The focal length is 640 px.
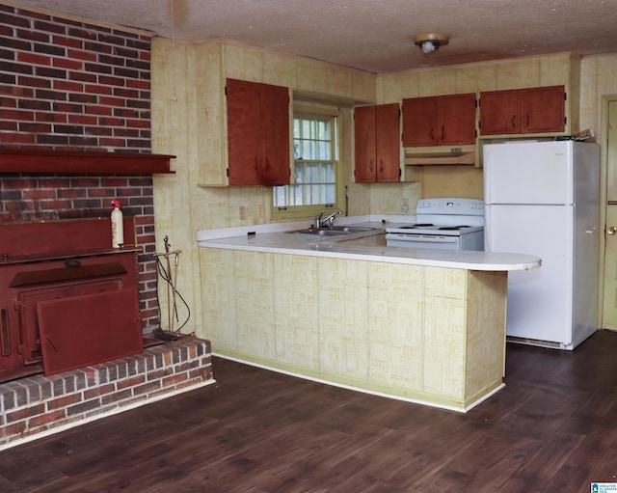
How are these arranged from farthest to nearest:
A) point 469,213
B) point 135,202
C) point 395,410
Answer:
point 469,213 > point 135,202 > point 395,410

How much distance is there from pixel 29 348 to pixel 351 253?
200cm

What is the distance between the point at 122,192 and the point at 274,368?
162 centimetres

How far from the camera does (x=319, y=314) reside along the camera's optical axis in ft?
14.1

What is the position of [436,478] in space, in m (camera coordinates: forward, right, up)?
(2.90, 0.58, -1.05)

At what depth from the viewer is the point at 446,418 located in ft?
11.9

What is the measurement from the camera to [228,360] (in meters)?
4.84

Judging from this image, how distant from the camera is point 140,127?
444 cm

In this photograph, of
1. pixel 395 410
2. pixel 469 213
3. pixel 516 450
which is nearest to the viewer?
pixel 516 450

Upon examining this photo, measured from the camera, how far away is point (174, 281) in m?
4.77

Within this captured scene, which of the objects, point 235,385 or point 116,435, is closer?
point 116,435

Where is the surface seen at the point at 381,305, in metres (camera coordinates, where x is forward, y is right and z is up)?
(3.97, 0.45, -0.37)

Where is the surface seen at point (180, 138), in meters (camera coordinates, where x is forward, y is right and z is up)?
(4.79, -0.96, 0.81)

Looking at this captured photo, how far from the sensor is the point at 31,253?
3803 mm

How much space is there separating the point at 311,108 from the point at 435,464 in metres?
3.77

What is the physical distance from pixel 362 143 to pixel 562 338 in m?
2.68

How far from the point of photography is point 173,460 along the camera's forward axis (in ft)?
10.3

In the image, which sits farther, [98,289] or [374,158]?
[374,158]

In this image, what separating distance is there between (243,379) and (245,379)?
0.01 m

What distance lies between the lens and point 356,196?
6570 mm

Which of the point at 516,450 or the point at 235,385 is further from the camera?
the point at 235,385

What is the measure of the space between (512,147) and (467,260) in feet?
5.91

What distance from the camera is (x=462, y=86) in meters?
5.80
